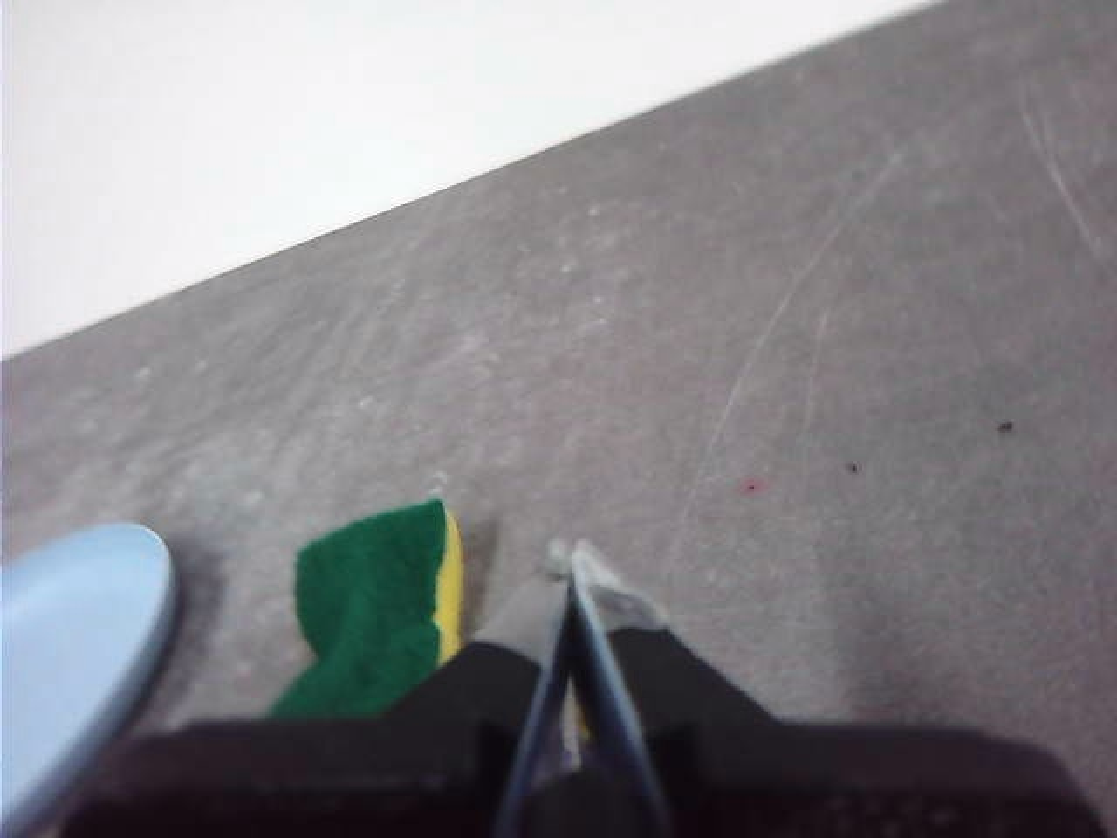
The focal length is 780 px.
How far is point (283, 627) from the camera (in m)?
0.349
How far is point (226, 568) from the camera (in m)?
0.404
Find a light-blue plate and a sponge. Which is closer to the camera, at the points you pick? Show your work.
Light-blue plate: pixel (91, 594), depth: about 41.7 cm
Sponge: pixel (377, 583), depth: about 29.7 cm
Comparison: 29.7 < 41.7
Closer: sponge
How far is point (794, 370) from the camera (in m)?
0.348
